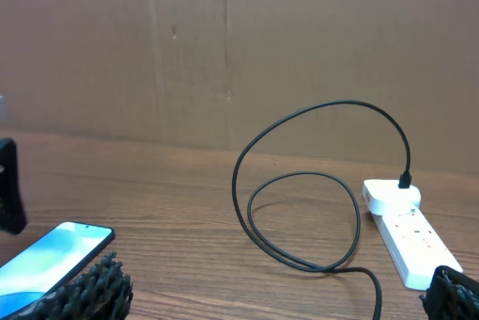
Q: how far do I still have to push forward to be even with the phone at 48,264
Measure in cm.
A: Roughly 18 cm.
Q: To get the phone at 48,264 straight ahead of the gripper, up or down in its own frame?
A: Move the gripper down.
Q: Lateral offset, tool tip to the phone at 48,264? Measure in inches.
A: Estimate: 10 in to the left.
